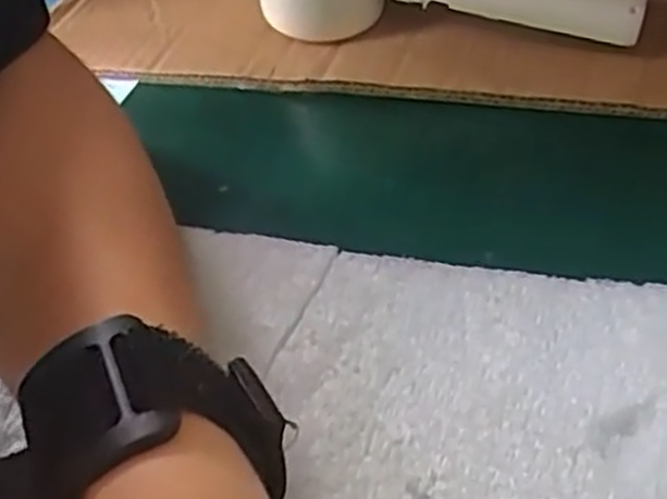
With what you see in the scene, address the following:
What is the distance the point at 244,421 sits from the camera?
185mm

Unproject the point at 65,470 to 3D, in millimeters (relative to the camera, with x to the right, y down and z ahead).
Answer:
(-54, 45, 178)

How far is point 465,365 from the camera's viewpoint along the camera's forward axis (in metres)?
0.24

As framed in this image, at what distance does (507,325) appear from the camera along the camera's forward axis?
24.8 centimetres

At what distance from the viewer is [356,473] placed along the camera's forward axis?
22.4 cm

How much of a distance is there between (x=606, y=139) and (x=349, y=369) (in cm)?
16.1

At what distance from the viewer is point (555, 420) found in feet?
0.73

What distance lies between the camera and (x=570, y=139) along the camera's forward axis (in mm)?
350

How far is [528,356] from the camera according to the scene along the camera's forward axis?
23.8 cm

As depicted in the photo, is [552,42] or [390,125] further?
[390,125]

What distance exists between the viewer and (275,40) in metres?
0.39

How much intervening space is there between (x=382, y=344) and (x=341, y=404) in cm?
2.3

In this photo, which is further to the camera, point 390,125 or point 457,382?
point 390,125

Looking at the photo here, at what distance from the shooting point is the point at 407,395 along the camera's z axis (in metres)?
0.24

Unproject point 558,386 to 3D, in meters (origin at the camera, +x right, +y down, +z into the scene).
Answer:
(0.060, 0.036, 0.229)

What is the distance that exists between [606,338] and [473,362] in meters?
0.04

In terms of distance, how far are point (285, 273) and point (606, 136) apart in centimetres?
14.8

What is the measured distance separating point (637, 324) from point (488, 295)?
43 millimetres

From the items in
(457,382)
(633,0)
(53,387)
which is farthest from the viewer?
(633,0)

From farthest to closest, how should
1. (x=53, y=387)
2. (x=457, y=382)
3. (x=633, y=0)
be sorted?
(x=633, y=0), (x=457, y=382), (x=53, y=387)

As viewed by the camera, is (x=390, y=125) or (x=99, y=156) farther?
(x=390, y=125)

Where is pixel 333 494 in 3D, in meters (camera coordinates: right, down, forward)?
(0.000, 0.062, 0.221)

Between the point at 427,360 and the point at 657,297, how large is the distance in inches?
2.66
